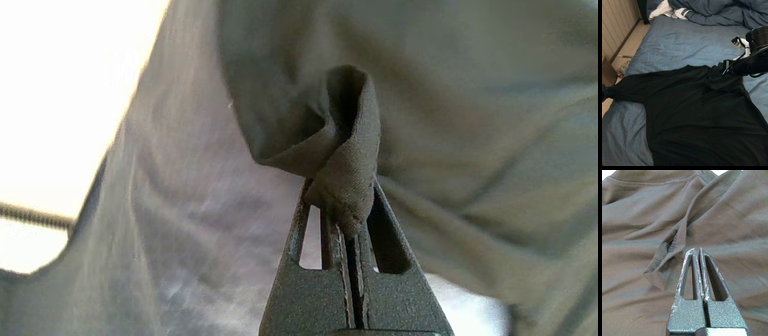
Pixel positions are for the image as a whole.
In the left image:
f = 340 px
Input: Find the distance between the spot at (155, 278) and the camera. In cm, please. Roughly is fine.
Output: 15 centimeters
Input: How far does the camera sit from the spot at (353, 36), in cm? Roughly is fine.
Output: 14 centimeters
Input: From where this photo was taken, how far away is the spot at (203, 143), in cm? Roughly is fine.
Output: 16 centimeters
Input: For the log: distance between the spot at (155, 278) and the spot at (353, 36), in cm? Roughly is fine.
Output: 13 centimeters
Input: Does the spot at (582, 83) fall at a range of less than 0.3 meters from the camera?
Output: yes
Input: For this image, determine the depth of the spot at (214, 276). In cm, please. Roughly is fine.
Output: 14 centimeters
